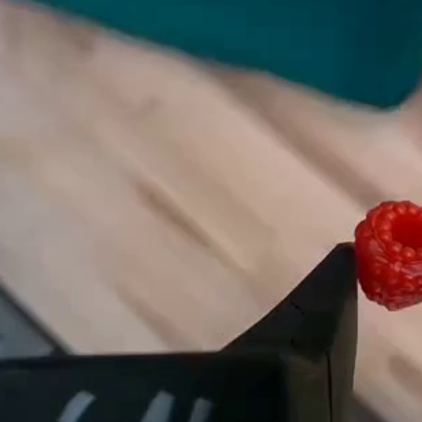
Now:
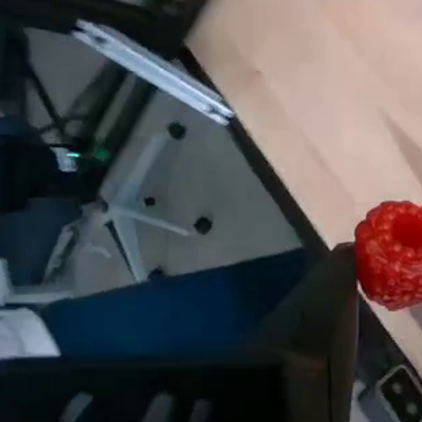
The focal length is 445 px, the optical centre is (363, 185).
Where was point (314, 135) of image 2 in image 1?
[56, 288]
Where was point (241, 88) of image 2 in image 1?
out of view
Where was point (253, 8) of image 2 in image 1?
out of view
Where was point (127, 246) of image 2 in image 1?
hidden
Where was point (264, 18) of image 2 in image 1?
out of view
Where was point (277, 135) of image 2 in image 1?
[26, 286]
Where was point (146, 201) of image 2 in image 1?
hidden
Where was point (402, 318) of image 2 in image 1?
out of view
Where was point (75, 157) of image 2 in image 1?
out of view
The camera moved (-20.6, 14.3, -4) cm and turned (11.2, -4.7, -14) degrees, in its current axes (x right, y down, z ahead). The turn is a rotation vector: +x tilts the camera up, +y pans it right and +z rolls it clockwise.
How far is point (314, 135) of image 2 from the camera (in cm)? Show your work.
Match in image 1: (56, 288)
Lens distortion: too large to triangulate
Depth by eye ≈ 41.3 cm
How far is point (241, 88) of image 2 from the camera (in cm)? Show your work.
Match in image 1: out of view, so can't triangulate
Depth by eye ≈ 45.7 cm
